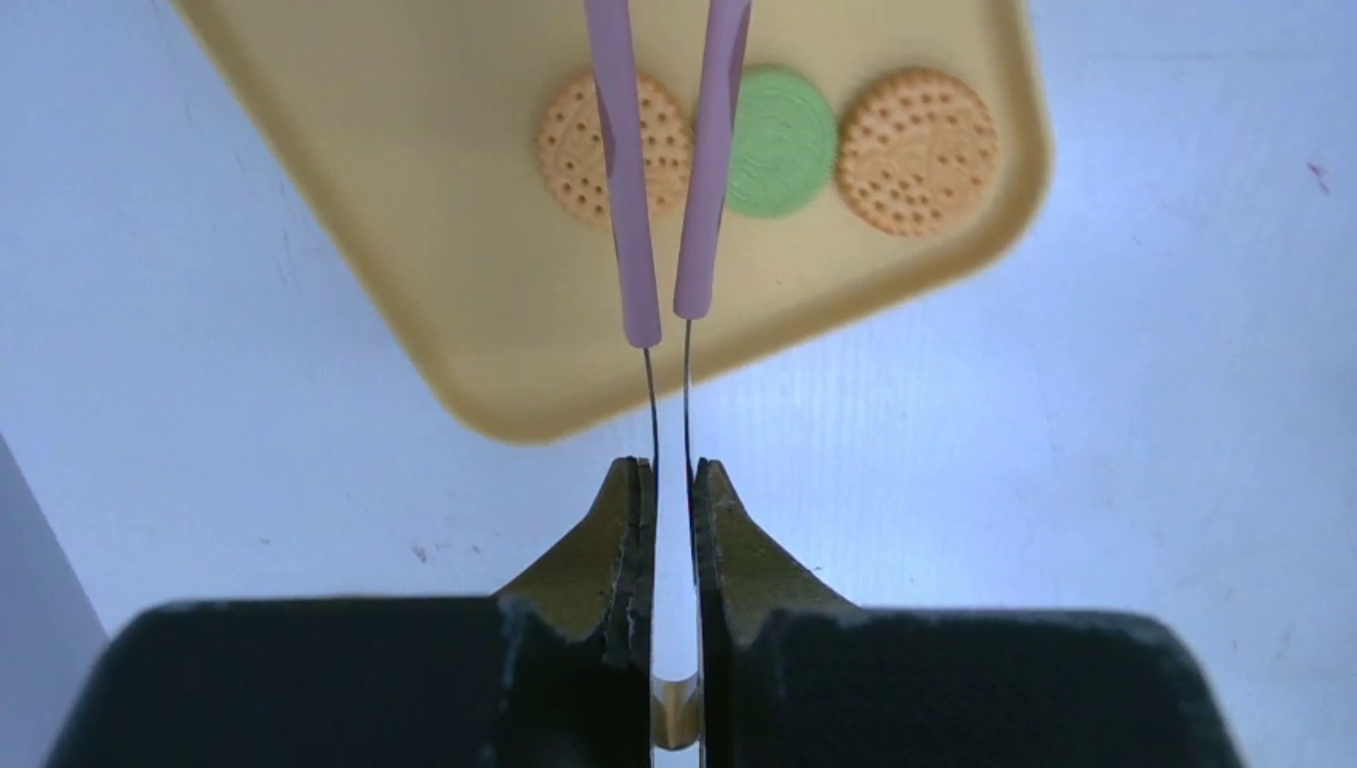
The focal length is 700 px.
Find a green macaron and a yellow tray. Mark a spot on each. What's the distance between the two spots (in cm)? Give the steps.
Green macaron: at (784, 144), depth ≈ 21.6 cm
Yellow tray: at (392, 92), depth ≈ 21.7 cm
Gap in the image plane ≈ 12.4 cm
Depth gap = 21.7 − 21.6 = 0.1 cm
Distance = √(gap in the image plane² + depth gap²) = √(12.4² + 0.1²) = 12.4 cm
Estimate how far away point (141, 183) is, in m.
0.234
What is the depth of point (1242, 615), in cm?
31.3
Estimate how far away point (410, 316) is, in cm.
24.7
